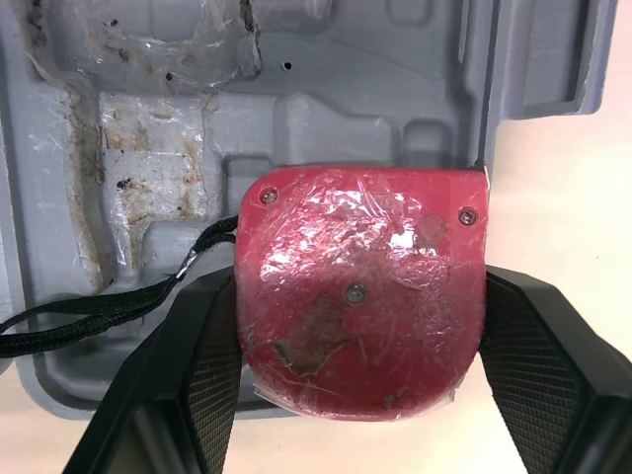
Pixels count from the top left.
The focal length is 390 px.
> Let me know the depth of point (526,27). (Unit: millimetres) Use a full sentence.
From where the picture was taken, point (526,27) is about 92 mm away.
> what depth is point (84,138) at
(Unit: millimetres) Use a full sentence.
The range from the camera to point (84,138) is 91 mm.
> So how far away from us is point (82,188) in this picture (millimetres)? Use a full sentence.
Point (82,188) sits 92 mm from the camera.
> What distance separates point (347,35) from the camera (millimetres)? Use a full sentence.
Point (347,35) sits 103 mm from the camera.
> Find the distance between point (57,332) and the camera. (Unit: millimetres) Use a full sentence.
In camera coordinates, point (57,332) has a depth of 95 mm.
